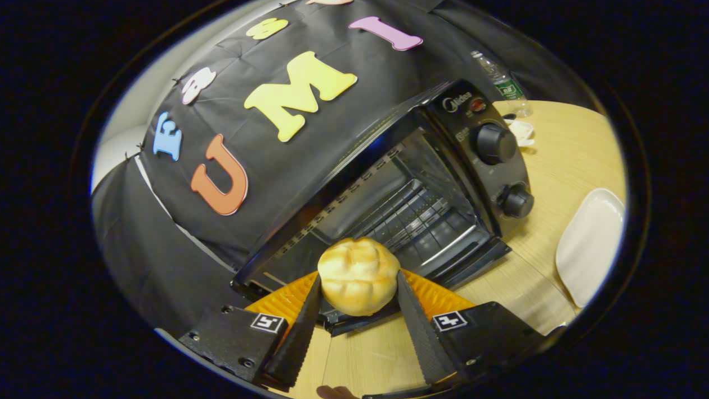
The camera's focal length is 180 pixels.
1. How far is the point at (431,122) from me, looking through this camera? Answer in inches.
~4.5 in.
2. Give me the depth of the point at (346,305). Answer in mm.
~106 mm.
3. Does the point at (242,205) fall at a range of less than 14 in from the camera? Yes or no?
No.
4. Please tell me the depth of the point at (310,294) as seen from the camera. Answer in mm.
~98 mm.
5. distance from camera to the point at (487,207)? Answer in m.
~0.146 m.
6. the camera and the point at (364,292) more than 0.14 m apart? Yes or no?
No.
